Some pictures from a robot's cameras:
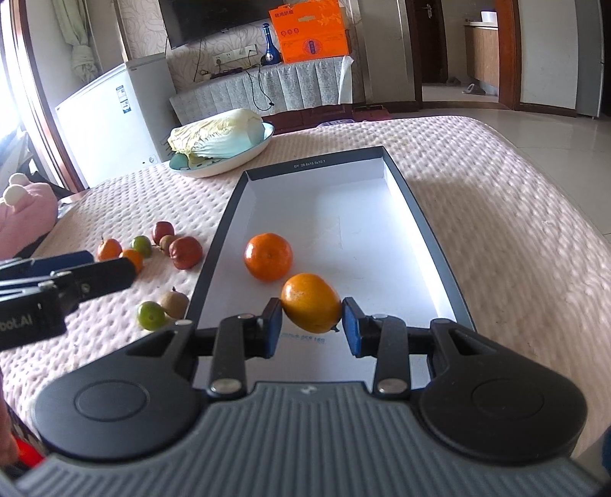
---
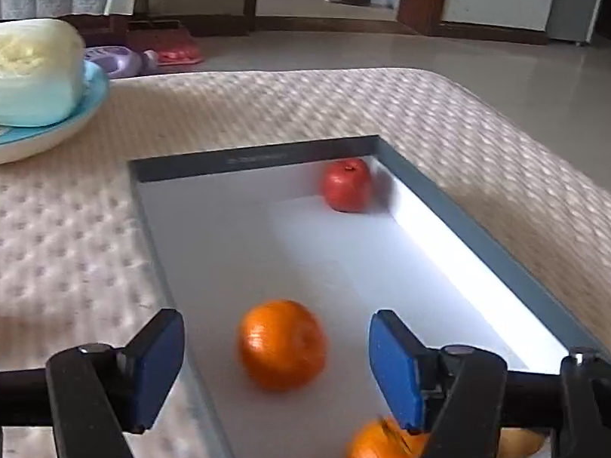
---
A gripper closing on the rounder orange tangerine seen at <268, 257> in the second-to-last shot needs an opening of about 1.6 inches.
